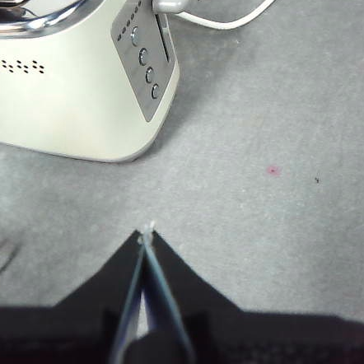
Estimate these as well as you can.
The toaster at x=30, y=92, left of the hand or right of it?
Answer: left
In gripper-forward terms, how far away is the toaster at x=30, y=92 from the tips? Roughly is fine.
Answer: 7 inches
